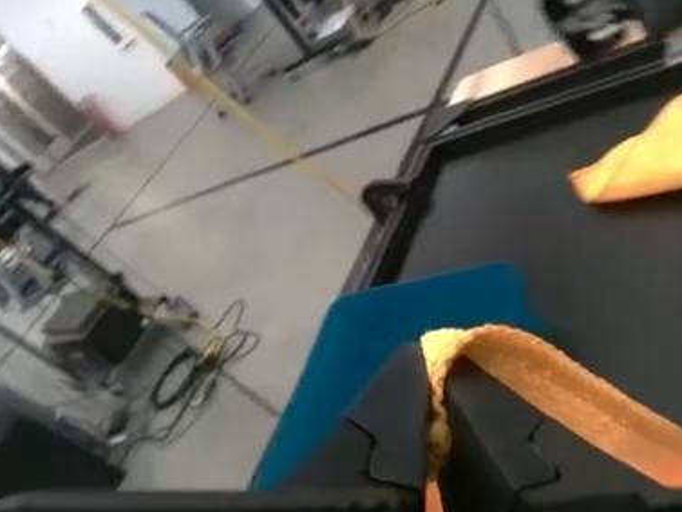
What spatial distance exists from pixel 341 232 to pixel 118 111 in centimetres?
421.2

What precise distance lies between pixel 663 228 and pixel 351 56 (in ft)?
14.022

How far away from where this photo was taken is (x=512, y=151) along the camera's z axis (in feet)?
2.110

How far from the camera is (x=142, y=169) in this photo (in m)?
5.897

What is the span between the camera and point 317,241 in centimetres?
279.9

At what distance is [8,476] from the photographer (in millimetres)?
2159

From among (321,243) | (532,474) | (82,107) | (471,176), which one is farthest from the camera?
(82,107)

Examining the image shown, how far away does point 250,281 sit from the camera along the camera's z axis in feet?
9.667

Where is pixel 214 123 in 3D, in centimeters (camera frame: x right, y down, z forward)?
(-117.4, -123.2, 557.7)

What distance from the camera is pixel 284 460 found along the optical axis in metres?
0.452

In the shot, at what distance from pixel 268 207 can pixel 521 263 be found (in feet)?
9.819

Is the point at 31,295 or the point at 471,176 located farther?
the point at 31,295

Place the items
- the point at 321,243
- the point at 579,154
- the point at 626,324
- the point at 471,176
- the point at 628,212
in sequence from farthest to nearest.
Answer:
the point at 321,243
the point at 471,176
the point at 579,154
the point at 628,212
the point at 626,324

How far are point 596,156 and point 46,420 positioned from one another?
2386 mm

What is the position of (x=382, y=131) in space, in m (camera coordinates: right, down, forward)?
(0.232, -0.680, 3.207)

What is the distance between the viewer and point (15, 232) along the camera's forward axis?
9.151 ft

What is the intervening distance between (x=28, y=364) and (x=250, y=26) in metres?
3.982

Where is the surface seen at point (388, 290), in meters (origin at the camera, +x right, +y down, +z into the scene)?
(0.041, 0.029, 0.496)

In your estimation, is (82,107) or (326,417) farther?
(82,107)

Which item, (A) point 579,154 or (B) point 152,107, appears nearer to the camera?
(A) point 579,154

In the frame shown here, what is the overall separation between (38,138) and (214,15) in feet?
6.641

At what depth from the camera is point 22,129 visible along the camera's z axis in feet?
18.351

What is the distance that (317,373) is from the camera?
497 mm
